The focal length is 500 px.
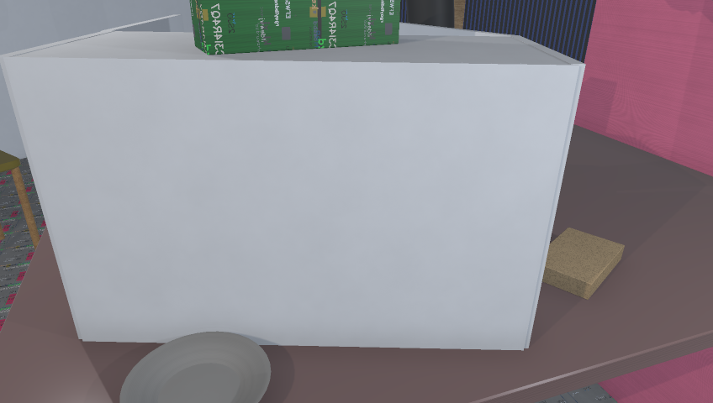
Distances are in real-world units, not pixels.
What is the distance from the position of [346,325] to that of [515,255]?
20.3cm

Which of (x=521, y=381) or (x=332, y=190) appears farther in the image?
(x=521, y=381)

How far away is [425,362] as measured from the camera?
561mm

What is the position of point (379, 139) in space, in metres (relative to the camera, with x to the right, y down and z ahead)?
(0.022, -0.059, 0.475)

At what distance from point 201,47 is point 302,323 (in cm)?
31.5

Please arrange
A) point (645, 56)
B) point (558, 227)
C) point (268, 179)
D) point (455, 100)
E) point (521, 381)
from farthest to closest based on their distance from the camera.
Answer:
1. point (645, 56)
2. point (558, 227)
3. point (521, 381)
4. point (268, 179)
5. point (455, 100)

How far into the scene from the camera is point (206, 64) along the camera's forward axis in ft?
1.469

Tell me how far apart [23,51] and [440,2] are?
1.991 feet

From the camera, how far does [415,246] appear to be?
524 millimetres

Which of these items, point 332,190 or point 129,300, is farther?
point 129,300

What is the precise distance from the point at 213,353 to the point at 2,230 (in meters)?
2.200

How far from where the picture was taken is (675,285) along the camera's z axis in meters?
0.705

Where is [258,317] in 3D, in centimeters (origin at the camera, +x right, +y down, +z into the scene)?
(-11.1, 13.2, 56.7)

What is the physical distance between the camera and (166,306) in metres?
0.562

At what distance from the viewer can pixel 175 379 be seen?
528 mm

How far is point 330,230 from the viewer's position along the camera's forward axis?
0.517m

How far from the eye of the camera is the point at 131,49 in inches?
19.46
